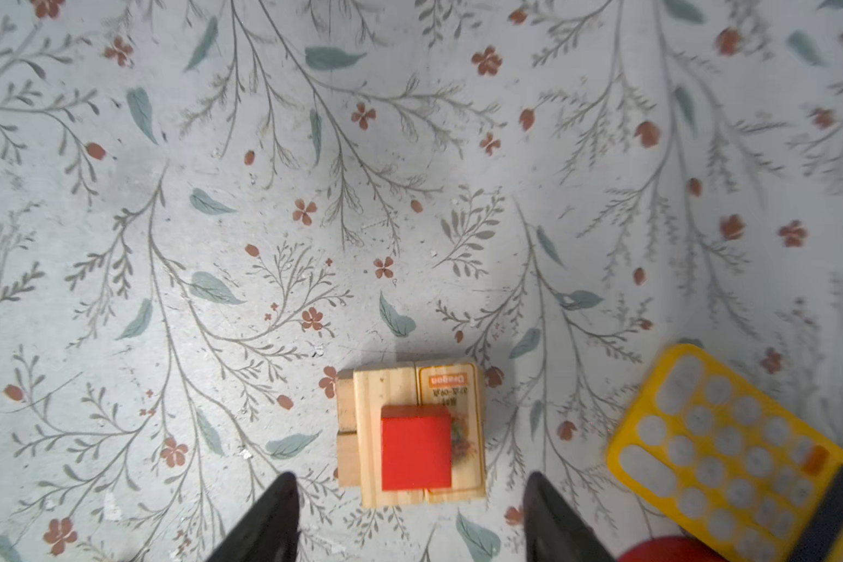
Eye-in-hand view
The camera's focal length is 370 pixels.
- Looking across the image horizontally, which side of the yellow calculator are the gripper fingers on?
= left
- The smooth painted red cube @ <415, 426> is the target. Which way does the yellow calculator have to move in the image to reach it, right or left?
= left
- Would the fingertips go beyond being level with the smooth painted red cube @ <415, 426> if the gripper moved 0.03 m the way it points? (yes/no)
= No
